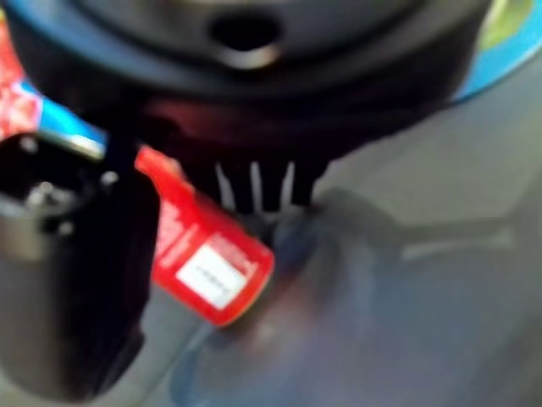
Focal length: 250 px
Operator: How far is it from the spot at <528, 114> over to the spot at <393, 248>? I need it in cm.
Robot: 7.2 centimetres
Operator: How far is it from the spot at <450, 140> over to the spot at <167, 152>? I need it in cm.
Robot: 11.7 centimetres
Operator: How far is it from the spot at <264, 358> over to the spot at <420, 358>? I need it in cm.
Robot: 6.4 centimetres
